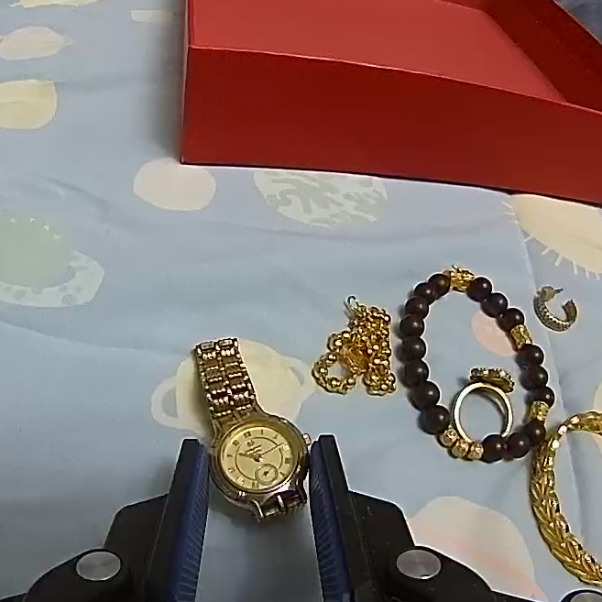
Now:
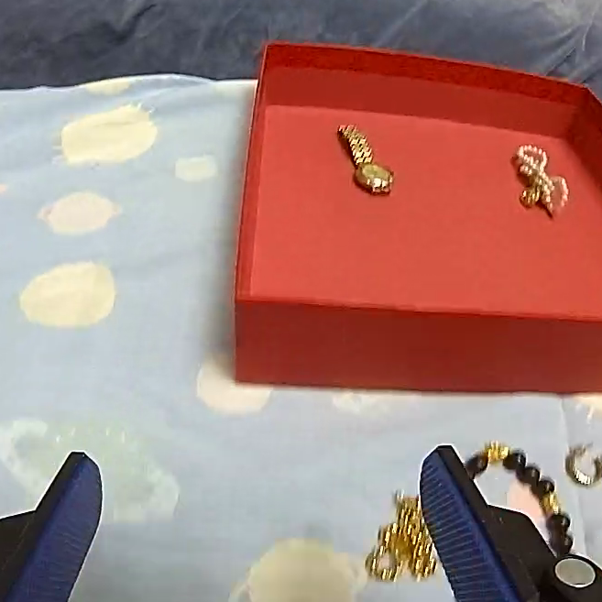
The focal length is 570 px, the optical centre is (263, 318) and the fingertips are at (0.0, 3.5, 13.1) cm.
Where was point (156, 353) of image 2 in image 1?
[94, 151]
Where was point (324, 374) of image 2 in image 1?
[272, 152]
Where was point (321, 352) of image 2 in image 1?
[269, 124]
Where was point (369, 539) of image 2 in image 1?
[317, 347]
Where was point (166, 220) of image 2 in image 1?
[117, 50]
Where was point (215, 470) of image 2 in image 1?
[147, 260]
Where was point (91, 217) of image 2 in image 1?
[40, 46]
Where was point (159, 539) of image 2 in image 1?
[76, 327]
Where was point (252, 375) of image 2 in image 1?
[196, 150]
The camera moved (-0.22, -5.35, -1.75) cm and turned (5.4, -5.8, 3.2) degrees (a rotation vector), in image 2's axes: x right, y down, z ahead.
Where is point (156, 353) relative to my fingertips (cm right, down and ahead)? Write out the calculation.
In image 1: (94, 151)
Lens distortion: large, but it has little effect on this depth
Corrected for the turn = (94, 151) rotated by (-5.4, 5.8, -3.2) degrees = (151, 219)
Shift in y = 219 - 353 = -134 px
Pixels from centre = 219 - 318 = -99 px
Depth = (focal length · move down - pixels from centre · move ahead) / shift = (570 · (-5.35) - (-99) · (-1.75)) / (-134) = (-3049.5 - 173.25) / (-134) = -3222.75 / (-134) = 24.1 cm
Right of the camera = (x - centre x) · depth / focal length = (156 - 263) · 24.1 / 570 = -4.5 cm
Down from the camera = (y - centre y) · depth / focal length = (353 - 318) · 24.1 / 570 = 1.5 cm
From the fingertips = (right, down, depth) - fingertips = (-4.5, 1.5, 24.1) - (0.0, 3.5, 13.1) = (-4.5, -2.0, 11.0) cm
Is that point where the fingertips would close? no
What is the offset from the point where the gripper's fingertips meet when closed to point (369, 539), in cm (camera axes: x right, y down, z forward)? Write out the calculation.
In image 1: (317, 347)
Lens distortion: too large to triangulate
Estimated depth ≈ 18.2 cm
Right of the camera ≈ 3.6 cm
Down from the camera ≈ 7.6 cm
From the fingertips = (right, down, depth) - fingertips = (3.6, 7.6, 18.2) - (0.0, 3.5, 13.1) = (3.6, 4.1, 5.1) cm
Is that point where the fingertips would close? no
